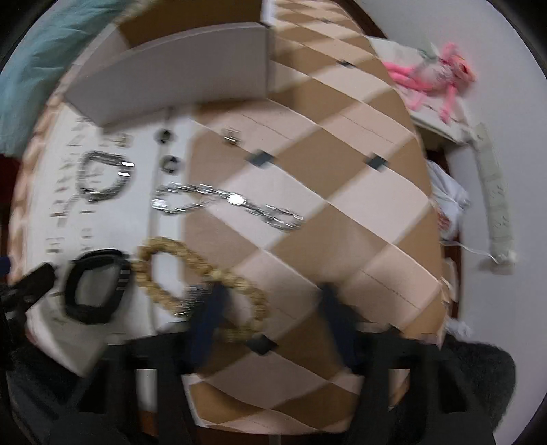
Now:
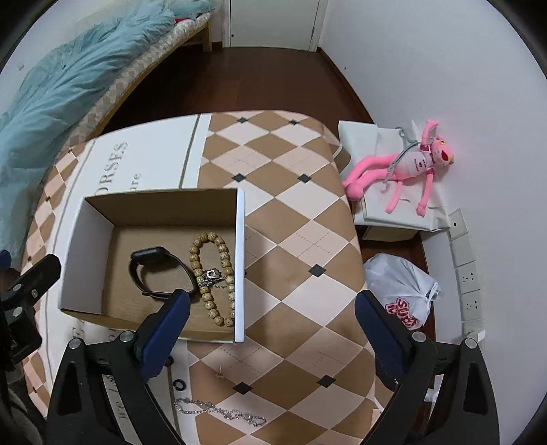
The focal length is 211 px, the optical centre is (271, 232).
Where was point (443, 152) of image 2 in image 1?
[463, 66]
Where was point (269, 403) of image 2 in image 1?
[301, 183]
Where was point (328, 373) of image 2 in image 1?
[379, 152]
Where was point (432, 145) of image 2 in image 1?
[451, 59]
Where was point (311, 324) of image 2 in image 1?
[348, 97]
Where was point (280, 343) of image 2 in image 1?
[314, 108]
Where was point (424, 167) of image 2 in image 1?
[445, 78]
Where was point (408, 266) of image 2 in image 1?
[435, 167]
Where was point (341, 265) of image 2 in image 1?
[370, 66]
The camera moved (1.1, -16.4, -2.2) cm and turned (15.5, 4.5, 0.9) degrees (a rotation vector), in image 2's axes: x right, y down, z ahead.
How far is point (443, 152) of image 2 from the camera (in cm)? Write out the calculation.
In image 1: (463, 66)
Lens distortion: too large to triangulate
Depth ≈ 43.6 cm
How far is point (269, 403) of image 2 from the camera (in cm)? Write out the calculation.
In image 1: (301, 183)
Lens distortion: too large to triangulate
Depth ≈ 16.0 cm
